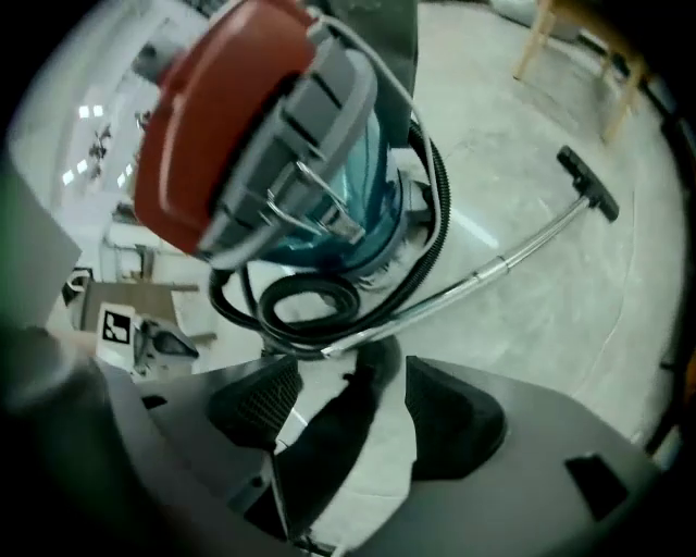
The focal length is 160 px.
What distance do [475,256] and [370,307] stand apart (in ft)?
0.993

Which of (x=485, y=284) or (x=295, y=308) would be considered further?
(x=295, y=308)

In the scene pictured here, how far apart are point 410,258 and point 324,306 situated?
0.281m

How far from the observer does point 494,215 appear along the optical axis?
1.056 ft

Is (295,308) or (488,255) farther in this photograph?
(295,308)

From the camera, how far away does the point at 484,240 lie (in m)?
0.333

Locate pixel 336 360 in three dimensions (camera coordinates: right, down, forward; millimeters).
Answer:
(-37, 256, 477)

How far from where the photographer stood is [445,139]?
371 millimetres

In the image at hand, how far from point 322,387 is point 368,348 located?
240 mm

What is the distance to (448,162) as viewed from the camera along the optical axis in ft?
1.215

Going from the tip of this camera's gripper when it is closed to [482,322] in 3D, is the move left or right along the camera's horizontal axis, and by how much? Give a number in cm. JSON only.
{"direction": "right", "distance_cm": 32.6}

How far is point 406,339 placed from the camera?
1.311ft

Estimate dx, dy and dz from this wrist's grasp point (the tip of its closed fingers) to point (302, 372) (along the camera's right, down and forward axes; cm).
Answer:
(-15.5, 28.5, 42.3)

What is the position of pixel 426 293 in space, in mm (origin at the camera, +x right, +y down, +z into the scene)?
(197, 38, 389)

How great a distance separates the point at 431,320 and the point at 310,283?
30.3cm

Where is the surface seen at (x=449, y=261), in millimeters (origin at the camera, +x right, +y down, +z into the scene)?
(250, -40, 369)

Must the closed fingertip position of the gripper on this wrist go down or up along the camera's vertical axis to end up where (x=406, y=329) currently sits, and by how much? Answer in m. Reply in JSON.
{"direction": "down", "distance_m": 0.079}

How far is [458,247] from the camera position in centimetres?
36.1

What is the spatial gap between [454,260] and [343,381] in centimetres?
47.0

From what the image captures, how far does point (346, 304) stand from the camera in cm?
33.5

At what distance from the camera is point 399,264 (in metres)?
0.412

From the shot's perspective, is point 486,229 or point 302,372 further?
point 302,372

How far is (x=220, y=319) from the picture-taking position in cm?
80.0

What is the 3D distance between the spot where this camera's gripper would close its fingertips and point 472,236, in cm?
42.6

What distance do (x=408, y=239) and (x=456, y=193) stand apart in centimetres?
18.9
